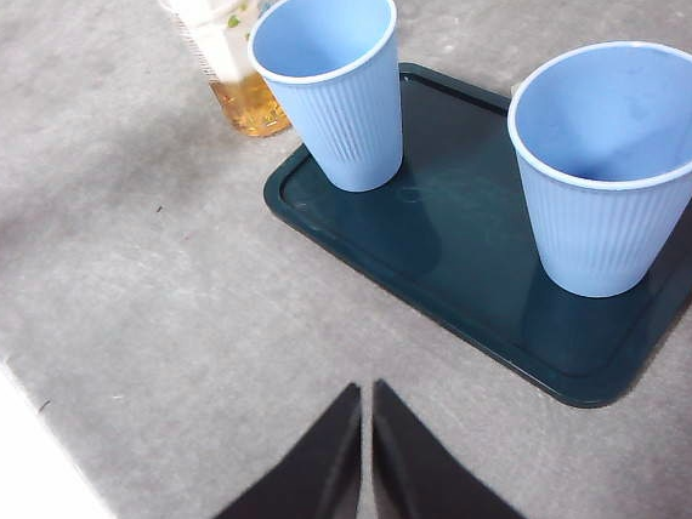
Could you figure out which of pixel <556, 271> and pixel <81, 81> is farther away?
Pixel <81, 81>.
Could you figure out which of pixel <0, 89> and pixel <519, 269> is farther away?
Pixel <0, 89>.
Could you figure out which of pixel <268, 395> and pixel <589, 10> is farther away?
Pixel <589, 10>.
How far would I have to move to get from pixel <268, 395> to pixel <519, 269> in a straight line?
~6.4 in.
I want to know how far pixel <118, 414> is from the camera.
~13.2 in.
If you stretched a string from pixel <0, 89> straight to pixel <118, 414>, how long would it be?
~16.9 in.
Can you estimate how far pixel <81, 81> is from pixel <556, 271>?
~19.3 in.
